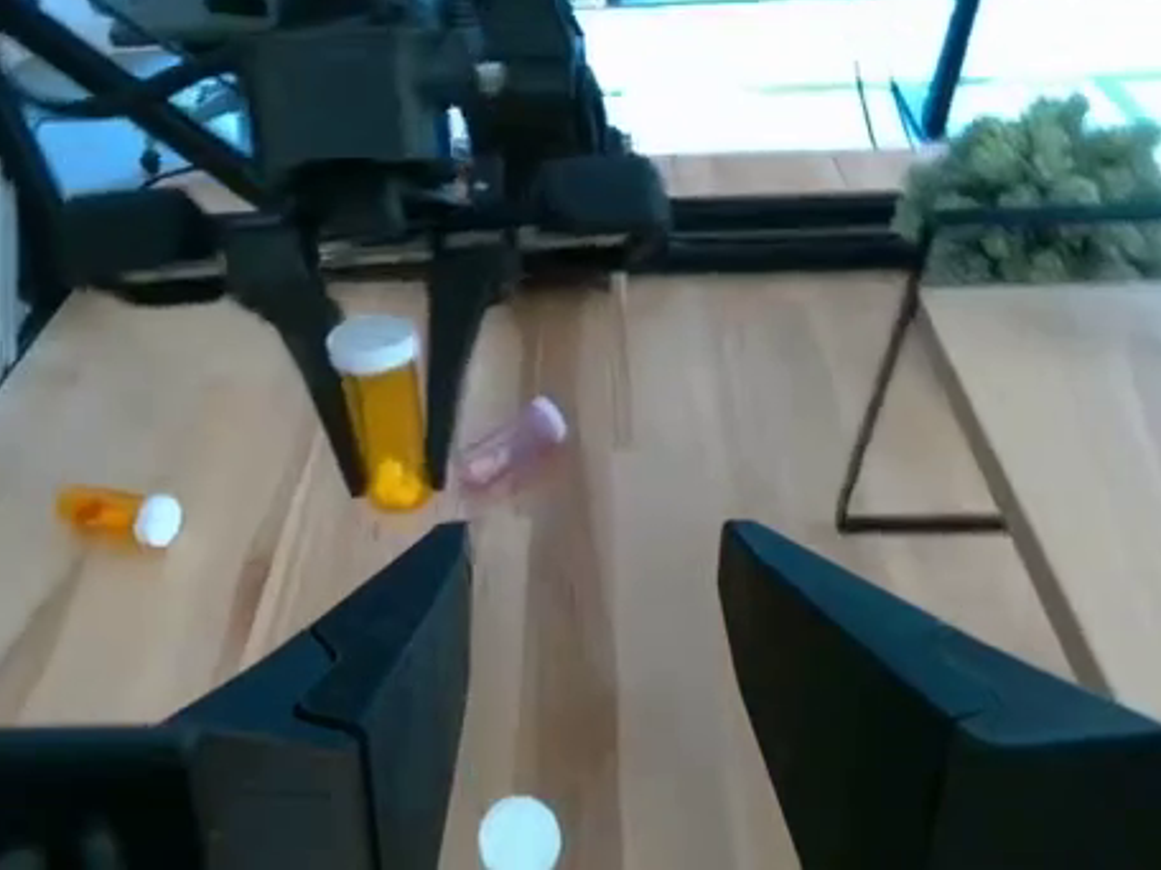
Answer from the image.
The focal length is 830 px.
Input: How wide does the orange bottle at pixel (383,408) measure?
Output: 2.2cm.
Input: I'd like the real length of the orange bottle at pixel (383,408), please.
Output: 6.0cm.
